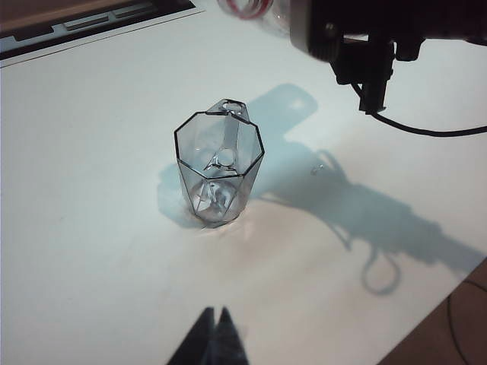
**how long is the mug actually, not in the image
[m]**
0.117 metres

